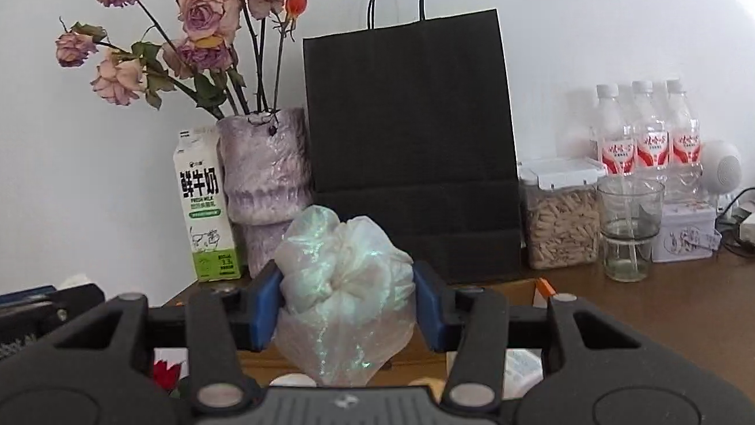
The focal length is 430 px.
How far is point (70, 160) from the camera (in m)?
0.806
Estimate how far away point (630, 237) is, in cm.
42.7
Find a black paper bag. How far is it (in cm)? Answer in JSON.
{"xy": [409, 106], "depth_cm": 51.6}
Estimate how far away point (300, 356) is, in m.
0.118
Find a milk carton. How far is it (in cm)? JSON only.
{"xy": [214, 255], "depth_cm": 62.5}
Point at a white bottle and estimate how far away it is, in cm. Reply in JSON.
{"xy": [614, 135], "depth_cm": 50.6}
